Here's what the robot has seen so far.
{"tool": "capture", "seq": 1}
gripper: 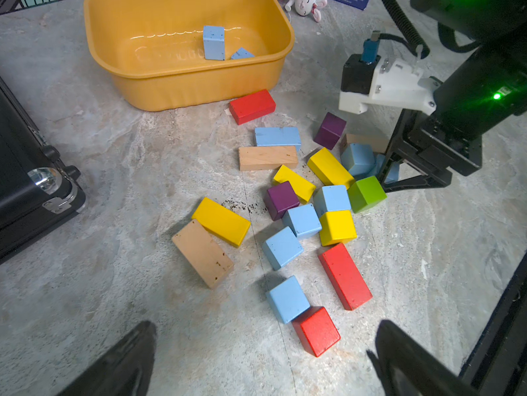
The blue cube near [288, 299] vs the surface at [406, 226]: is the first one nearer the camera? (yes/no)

yes

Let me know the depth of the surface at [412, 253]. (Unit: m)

0.274 m

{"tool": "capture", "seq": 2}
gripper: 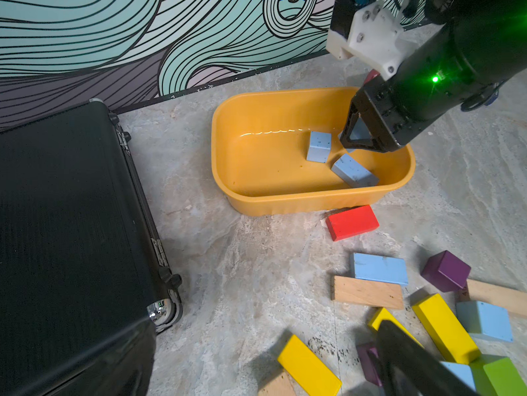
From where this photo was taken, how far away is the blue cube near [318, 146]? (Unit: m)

0.314 m

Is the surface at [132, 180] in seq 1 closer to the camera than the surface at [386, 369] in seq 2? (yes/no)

no

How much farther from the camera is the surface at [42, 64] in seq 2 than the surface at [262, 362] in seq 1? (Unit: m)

0.125 m

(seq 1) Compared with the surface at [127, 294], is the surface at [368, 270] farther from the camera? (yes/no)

yes

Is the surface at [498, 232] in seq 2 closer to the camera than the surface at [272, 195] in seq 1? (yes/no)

no

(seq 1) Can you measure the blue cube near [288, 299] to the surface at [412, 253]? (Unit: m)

0.180 m

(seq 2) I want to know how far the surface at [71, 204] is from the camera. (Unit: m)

0.237 m

